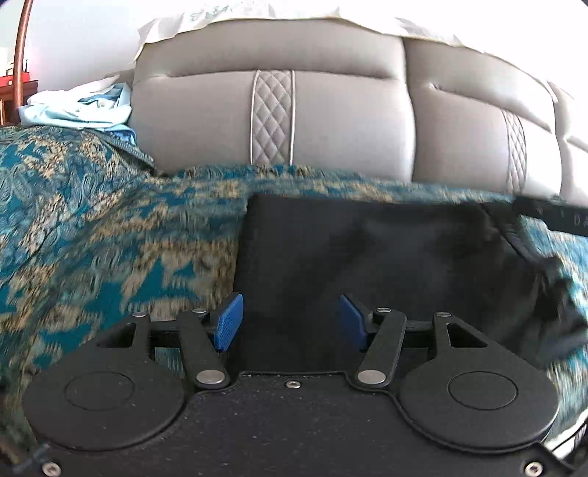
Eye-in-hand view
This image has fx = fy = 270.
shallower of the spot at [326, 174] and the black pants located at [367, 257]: black pants located at [367, 257]
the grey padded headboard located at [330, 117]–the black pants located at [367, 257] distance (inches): 15.7
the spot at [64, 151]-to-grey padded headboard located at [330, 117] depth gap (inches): 7.4
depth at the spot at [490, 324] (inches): 6.8
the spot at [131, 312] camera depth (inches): 7.3
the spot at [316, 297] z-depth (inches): 7.7
